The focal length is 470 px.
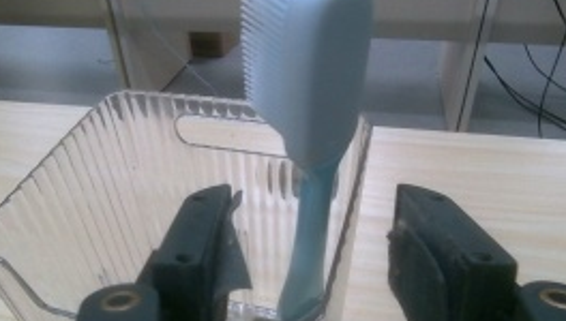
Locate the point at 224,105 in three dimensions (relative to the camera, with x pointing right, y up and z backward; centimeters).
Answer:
(-2.4, 2.2, -18.7)

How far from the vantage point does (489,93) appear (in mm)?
1872

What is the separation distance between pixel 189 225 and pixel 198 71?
2.028 m

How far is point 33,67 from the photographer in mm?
2189

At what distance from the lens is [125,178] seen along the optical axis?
20.2cm

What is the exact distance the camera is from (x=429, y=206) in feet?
0.290

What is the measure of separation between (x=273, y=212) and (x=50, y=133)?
0.273m

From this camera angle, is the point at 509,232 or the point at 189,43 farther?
the point at 189,43

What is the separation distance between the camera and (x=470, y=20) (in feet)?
4.615

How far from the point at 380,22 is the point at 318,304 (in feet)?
4.722

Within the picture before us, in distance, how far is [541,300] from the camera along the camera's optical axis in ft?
0.210

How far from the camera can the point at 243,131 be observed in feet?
0.628

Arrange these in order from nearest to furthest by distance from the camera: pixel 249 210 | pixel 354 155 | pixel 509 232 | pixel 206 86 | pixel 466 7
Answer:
pixel 354 155, pixel 249 210, pixel 509 232, pixel 466 7, pixel 206 86

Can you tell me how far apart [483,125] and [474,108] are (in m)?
0.117

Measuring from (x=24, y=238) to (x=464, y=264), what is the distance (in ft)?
0.461

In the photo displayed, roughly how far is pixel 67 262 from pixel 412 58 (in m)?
2.159

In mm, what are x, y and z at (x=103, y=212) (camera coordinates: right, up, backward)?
(-75, -22, -193)

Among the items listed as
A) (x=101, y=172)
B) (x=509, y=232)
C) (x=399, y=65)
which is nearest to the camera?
(x=101, y=172)

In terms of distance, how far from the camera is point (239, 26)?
5.040 feet

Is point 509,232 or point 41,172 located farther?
point 509,232

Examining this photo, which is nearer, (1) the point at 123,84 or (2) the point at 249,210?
(2) the point at 249,210

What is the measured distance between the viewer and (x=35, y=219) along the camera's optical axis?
6.17 inches

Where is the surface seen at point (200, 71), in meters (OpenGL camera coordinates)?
(-0.359, 0.384, -2.042)
